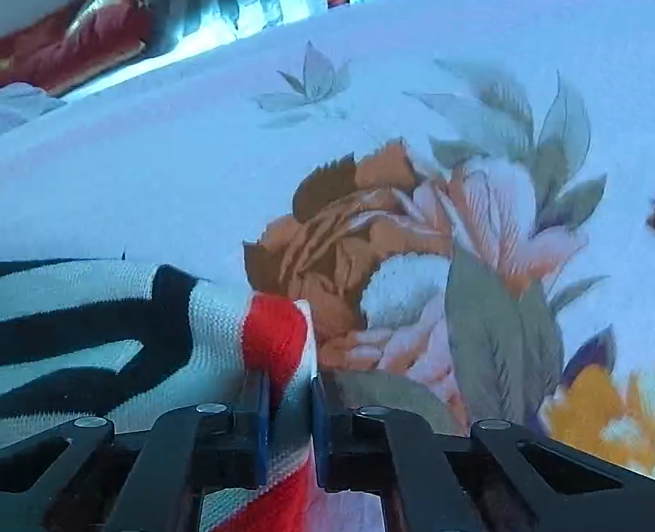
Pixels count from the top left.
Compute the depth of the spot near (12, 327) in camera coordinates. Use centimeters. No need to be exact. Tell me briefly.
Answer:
About 17 centimetres from the camera.
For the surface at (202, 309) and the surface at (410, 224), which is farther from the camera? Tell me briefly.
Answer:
The surface at (410, 224).
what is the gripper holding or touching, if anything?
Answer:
it has a piece of knit fabric with white, black and red patterning at its jaw tips.
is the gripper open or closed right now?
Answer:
it's nearly closed, with just a small gap between the two jaw tips.
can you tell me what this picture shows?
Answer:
a black two-jaw gripper is at a patterned knit cloth lying on a pale fabric surface printed with big flowers and leaves, with some reddish fabric in the top left corner.
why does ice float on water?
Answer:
ice is less dense than liquid water because its molecules spread out as it freezes.
